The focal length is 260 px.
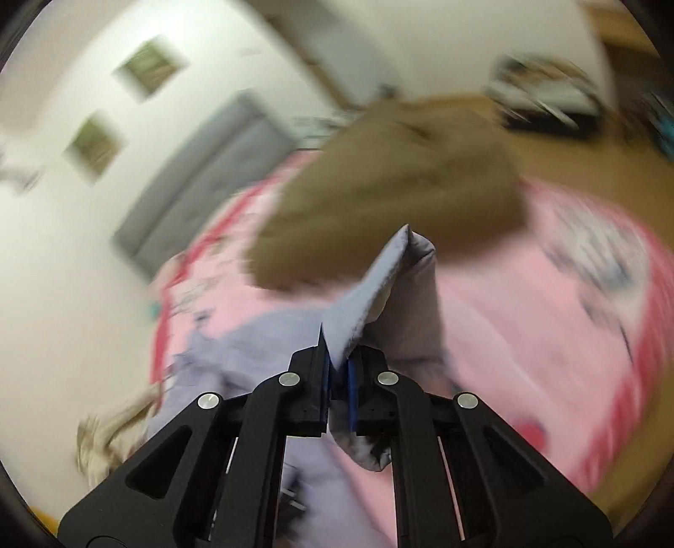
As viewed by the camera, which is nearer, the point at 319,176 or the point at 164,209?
the point at 319,176

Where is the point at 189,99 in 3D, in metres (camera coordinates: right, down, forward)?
(-1.106, -1.264, 1.420)

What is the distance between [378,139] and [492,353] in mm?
373

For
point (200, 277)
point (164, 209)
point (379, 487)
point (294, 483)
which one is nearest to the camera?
point (379, 487)

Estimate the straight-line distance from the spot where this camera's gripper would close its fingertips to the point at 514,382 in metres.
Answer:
0.23

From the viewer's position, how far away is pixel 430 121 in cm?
39.7

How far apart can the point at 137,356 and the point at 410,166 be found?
1.54 meters

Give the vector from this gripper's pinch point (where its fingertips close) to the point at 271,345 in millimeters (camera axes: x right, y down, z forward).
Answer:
(-111, 98, 294)

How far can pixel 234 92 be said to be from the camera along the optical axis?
5.036 feet

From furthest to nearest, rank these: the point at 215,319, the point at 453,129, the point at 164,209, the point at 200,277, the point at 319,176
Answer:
the point at 164,209, the point at 200,277, the point at 215,319, the point at 319,176, the point at 453,129

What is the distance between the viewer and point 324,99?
183.1 cm

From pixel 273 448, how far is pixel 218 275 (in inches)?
43.19

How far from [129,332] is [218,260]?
75.5 centimetres

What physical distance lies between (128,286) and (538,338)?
2026 mm

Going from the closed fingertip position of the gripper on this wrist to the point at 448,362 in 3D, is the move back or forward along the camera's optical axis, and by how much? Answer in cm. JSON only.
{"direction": "forward", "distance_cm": 15.1}

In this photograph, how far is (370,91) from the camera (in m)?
2.26

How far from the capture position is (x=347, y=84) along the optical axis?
216.0cm

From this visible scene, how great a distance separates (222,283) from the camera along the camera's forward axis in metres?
0.94

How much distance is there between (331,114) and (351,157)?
6.013 ft

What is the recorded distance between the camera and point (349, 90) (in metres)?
2.19

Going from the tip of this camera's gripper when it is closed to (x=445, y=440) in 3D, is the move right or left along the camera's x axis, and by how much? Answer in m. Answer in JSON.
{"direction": "right", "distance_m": 0.032}

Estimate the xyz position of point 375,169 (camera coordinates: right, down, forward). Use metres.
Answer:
(0.060, -0.149, 0.375)

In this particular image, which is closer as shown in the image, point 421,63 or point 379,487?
point 379,487

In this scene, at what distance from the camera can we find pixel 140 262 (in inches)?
64.96

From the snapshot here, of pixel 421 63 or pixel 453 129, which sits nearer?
pixel 453 129

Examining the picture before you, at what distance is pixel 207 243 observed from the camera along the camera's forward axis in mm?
1411

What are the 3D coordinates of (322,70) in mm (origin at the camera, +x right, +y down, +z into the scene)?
(-136, -1933, 2021)
